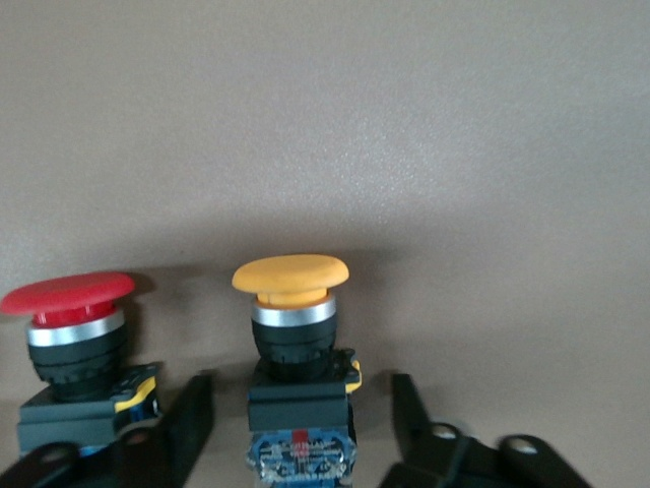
If this photo were flipped left to right, would the yellow cap at column 297, row 280 appear to the right or left of the red cap at column 79, row 299?
Left
Does nudging the yellow cap at column 297, row 280 on its left side, as the camera sees it, move it farther or closer, relative to the red cap at column 79, row 299?
Farther
